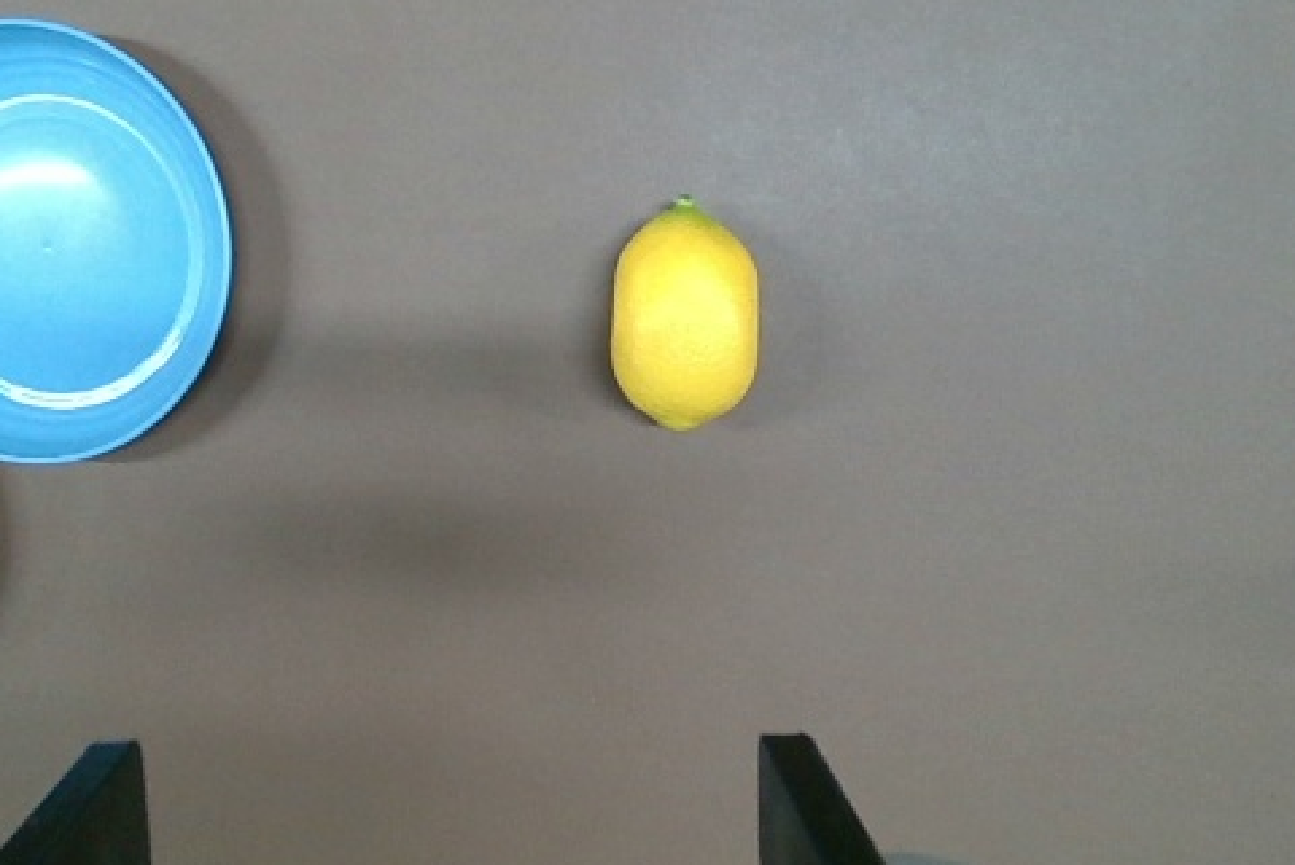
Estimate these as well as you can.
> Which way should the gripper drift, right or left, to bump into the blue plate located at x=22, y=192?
Left.
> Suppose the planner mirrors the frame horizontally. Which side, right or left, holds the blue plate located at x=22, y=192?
Right.
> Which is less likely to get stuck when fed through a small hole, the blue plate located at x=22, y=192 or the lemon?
The lemon.
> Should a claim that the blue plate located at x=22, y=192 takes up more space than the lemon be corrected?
No.
